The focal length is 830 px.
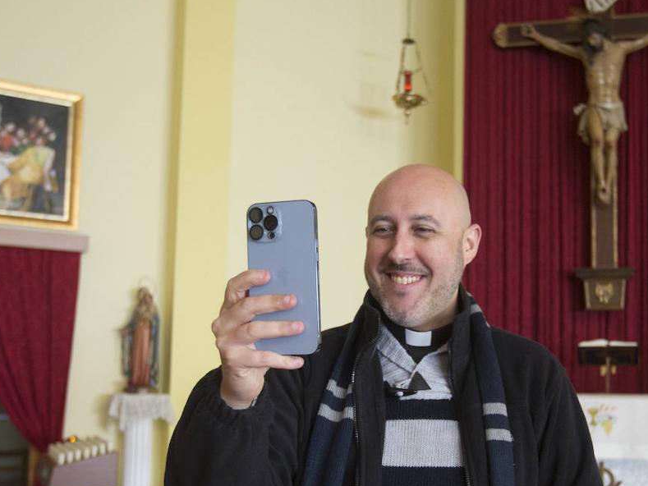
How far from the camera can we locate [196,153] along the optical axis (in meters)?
7.57

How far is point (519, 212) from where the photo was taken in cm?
824

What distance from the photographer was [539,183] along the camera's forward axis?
8.20 m

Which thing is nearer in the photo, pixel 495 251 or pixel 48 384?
pixel 48 384

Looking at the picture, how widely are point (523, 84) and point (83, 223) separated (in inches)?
175

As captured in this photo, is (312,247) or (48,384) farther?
(48,384)

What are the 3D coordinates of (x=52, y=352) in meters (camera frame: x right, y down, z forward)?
(-2.19, 0.89, 6.92)

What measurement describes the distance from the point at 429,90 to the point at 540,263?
7.48 ft

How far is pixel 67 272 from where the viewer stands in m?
7.06

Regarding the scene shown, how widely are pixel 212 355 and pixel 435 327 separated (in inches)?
224

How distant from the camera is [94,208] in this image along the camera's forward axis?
741 cm

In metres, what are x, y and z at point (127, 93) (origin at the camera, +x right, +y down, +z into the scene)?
(-1.75, -1.34, 7.63)

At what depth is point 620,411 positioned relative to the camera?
4.94 meters

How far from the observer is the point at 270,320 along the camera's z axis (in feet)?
4.91

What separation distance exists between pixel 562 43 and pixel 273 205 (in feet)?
23.4

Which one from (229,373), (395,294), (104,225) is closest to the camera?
(229,373)

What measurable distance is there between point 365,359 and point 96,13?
6.53 meters

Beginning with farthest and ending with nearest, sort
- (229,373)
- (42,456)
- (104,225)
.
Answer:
(104,225)
(42,456)
(229,373)

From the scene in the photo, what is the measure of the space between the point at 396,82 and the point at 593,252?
264 centimetres

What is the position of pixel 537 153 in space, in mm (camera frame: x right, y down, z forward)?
(2143, -896, 8273)

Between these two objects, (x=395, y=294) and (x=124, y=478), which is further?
(x=124, y=478)

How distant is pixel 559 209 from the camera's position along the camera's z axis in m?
8.11

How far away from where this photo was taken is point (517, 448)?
1.73 m
